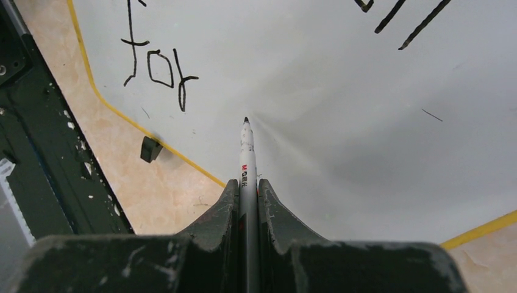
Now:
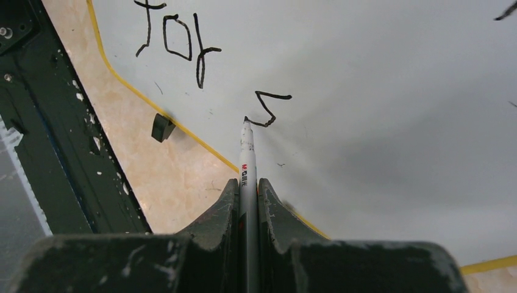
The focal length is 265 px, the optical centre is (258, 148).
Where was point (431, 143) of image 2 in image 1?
[376, 145]
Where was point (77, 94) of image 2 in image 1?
[68, 123]
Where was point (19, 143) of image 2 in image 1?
[11, 172]
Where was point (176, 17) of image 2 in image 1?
[158, 52]
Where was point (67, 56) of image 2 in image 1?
[59, 88]
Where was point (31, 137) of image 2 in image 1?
[23, 166]
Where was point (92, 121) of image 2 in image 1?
[83, 148]
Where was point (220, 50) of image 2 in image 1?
[197, 78]
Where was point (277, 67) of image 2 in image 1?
[247, 90]
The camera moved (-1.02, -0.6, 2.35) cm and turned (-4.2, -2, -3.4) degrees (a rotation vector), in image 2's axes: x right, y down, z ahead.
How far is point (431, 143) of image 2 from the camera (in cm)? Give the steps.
Match in image 1: (376, 145)
Lens distortion: small
With the camera's turn undone = (376, 145) rotated by (4.2, 2, 3.4) degrees = (388, 133)
Shift in x = 388 - 431 = -43 px
Pixels from centre = 388 - 258 = 130 px
Depth = (focal length * move right - pixels from centre * move ahead) / shift = (265 * (-1.02) - 130 * 2.35) / (-43) = (-270.3 - 305.5) / (-43) = -575.8 / (-43) = 13.4 cm
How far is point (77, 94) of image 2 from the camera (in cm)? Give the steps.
Match in image 1: (68, 123)
Lens distortion: small
With the camera's turn undone = (68, 123) rotated by (4.2, 2, 3.4) degrees = (82, 93)
Shift in x = 82 - 77 = 5 px, too small to triangulate
Depth ~ 31.5 cm
